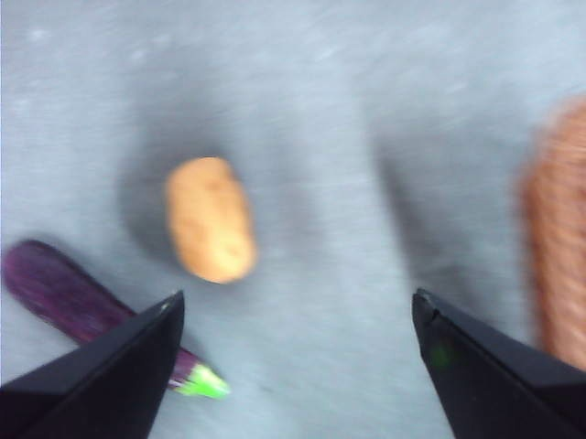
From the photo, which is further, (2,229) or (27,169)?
(27,169)

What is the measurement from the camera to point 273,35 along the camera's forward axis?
44.8 cm

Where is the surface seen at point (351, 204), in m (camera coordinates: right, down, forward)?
(0.049, -0.015, 0.396)

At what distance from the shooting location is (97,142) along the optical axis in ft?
1.16

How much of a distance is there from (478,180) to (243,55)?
279mm

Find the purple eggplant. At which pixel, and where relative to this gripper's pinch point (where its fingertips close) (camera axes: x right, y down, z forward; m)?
(63,297), offset (-0.154, 0.024, 0.140)

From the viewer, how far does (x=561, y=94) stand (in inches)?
21.14

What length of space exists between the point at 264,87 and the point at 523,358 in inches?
15.22

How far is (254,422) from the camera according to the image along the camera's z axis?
0.31 m

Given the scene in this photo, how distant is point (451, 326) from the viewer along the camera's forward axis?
0.10 meters

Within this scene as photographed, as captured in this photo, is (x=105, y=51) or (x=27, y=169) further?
(x=105, y=51)

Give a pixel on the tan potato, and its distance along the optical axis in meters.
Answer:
[211, 220], 0.299 meters

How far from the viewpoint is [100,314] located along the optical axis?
0.904 feet

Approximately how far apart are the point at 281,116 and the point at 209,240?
0.17m

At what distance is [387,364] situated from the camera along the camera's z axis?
1.138 feet

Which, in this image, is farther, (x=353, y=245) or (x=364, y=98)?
(x=364, y=98)

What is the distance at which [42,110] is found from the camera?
0.35 meters

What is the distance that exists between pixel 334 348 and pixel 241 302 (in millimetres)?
86

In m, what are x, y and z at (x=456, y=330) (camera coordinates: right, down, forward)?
(0.034, 0.024, 0.092)
